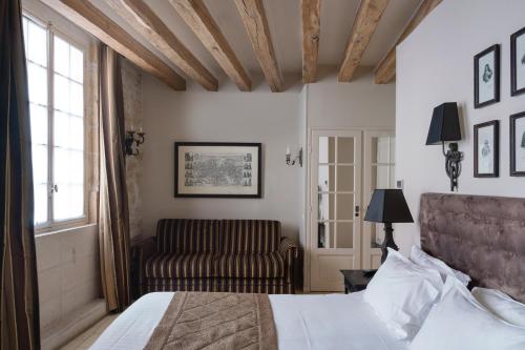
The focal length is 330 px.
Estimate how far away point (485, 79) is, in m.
1.68
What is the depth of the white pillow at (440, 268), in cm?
192.5
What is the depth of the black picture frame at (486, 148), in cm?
161.0
